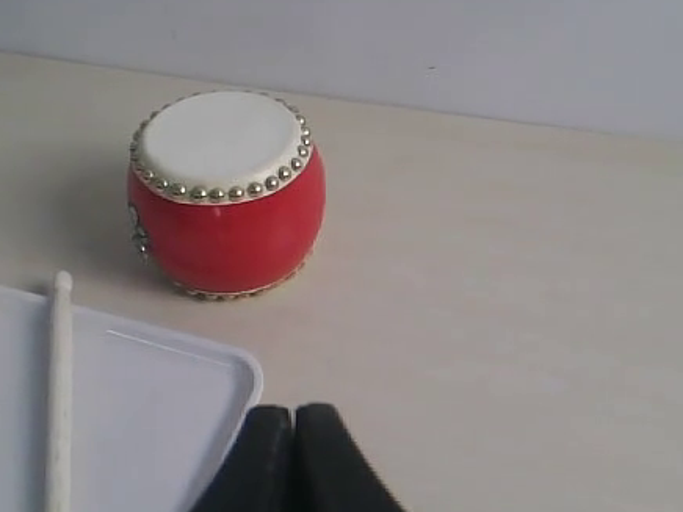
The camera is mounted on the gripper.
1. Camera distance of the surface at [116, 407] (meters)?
0.47 meters.
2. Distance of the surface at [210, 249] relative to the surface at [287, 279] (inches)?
3 inches.
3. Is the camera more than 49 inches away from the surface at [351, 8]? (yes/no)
No.
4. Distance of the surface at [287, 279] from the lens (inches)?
22 inches.
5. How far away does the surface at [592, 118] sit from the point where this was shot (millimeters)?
673 millimeters.
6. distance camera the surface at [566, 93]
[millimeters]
662 millimeters.
